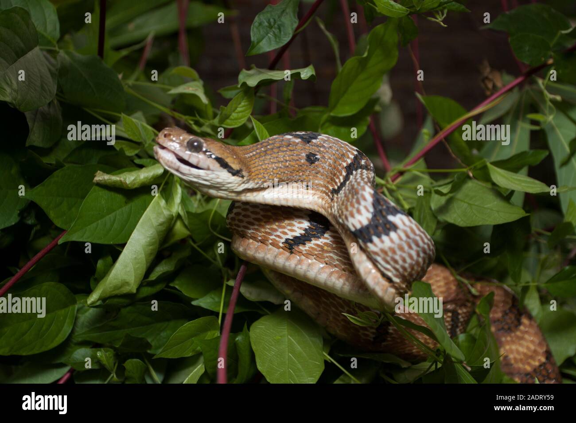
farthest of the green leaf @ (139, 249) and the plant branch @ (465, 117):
the plant branch
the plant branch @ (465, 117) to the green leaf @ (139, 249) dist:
12cm
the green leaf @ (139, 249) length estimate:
4cm
